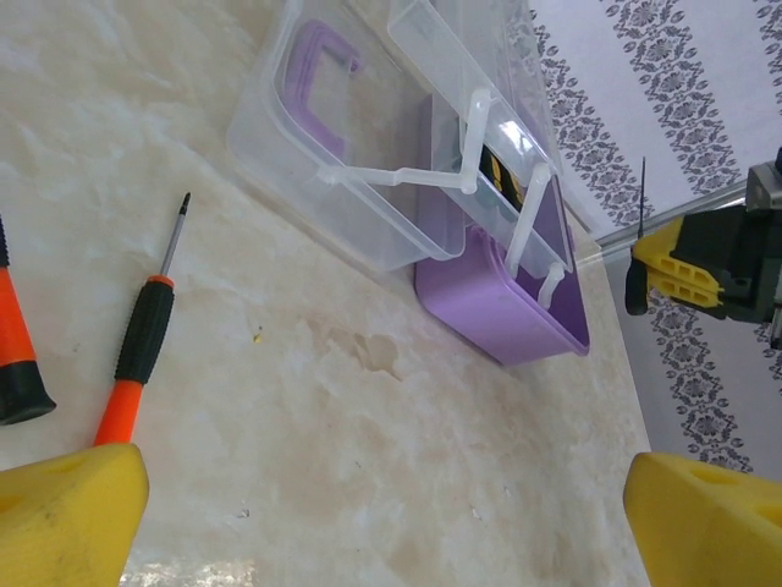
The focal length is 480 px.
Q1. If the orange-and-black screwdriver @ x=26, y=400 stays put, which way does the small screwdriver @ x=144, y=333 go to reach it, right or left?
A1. left

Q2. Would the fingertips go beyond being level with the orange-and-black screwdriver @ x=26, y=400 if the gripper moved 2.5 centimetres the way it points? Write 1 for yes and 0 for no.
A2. 0

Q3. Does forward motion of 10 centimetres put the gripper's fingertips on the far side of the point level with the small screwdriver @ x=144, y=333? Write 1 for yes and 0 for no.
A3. 1

